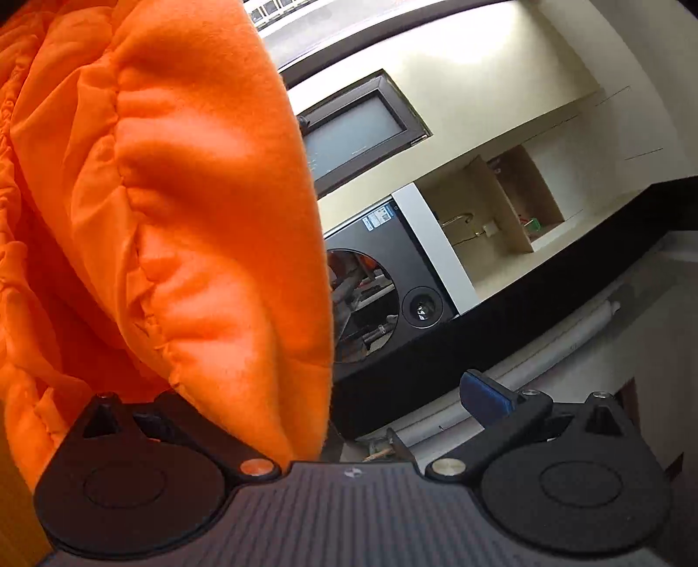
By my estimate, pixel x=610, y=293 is 1.5 m from the camera.
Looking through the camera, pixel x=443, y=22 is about 1.3 m away.
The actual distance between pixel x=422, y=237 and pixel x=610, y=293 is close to 1.3 m.
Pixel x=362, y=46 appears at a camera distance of 1.3 m.
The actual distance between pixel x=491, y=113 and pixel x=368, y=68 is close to 0.7 m.
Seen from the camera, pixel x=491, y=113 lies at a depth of 1.3 m.
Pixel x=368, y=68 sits 1.4 m from the camera.
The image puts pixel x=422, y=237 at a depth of 1.4 m.
